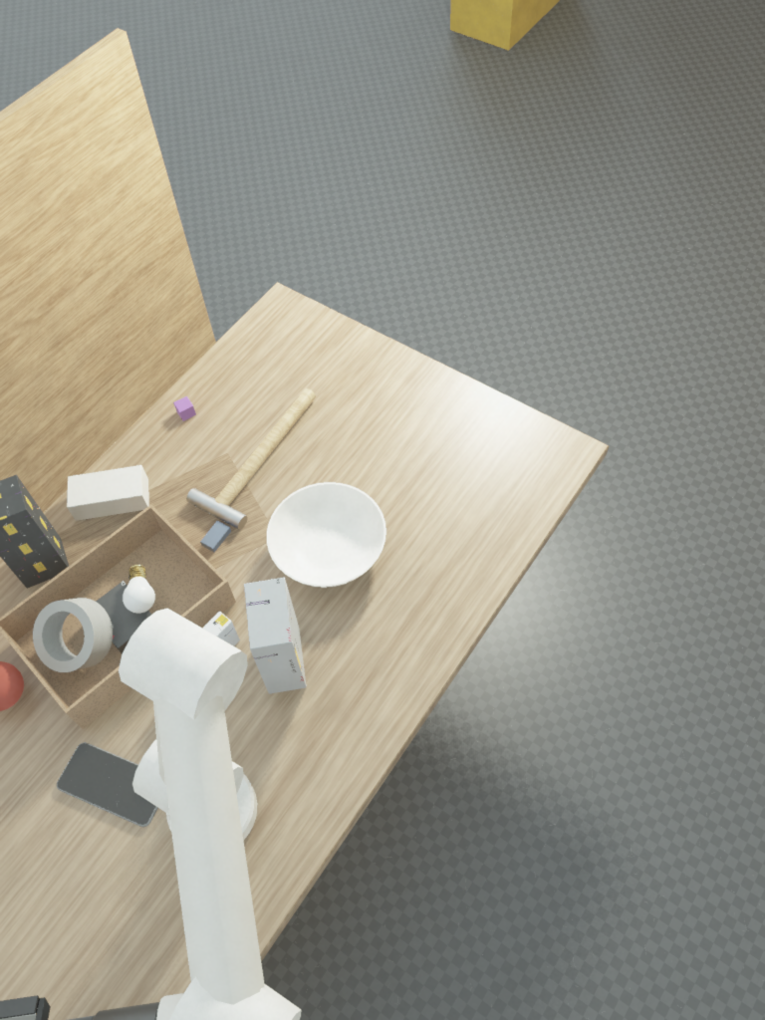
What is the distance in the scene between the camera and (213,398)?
168.7 cm

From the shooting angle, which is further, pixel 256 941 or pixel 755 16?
pixel 755 16

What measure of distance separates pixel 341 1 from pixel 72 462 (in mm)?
2454

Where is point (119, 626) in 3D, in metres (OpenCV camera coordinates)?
(-0.413, 0.182, 1.412)

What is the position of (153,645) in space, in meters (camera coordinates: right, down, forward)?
(-0.243, 0.145, 0.958)

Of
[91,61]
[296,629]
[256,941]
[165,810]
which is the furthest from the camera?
[91,61]

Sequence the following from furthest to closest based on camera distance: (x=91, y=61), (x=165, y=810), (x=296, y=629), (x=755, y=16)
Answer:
(x=755, y=16) → (x=91, y=61) → (x=296, y=629) → (x=165, y=810)

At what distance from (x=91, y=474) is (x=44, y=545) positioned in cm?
17.8

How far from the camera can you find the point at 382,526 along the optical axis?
1.473 metres

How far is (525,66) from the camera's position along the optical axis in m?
3.227

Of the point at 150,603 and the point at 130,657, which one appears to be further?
the point at 150,603

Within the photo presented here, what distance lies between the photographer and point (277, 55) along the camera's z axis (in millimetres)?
3323

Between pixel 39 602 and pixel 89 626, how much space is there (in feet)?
0.413

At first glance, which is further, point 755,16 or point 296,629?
point 755,16

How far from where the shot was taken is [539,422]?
1.628 meters

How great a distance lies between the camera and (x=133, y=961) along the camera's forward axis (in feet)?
3.915

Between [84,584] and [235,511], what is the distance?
272mm

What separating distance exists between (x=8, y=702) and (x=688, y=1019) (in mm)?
1344

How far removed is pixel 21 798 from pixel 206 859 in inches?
20.85

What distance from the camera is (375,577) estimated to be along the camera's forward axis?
147.8 centimetres

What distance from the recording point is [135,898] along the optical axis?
1.234 meters

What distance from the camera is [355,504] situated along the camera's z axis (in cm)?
151.8

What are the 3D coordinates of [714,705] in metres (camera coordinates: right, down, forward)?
(0.729, 0.430, 1.979)
